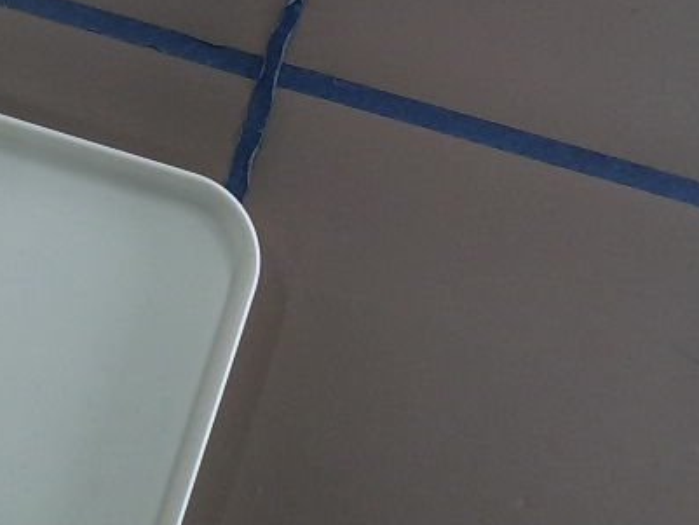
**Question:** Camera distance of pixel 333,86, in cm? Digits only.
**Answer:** 32.2

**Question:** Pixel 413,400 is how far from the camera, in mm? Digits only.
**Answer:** 320

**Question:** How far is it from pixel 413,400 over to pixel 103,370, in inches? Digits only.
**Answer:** 4.8

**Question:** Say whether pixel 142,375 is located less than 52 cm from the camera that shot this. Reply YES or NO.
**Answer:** YES.

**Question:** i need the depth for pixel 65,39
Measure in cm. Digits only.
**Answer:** 31.7

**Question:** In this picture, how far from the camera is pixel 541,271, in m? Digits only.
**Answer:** 0.324

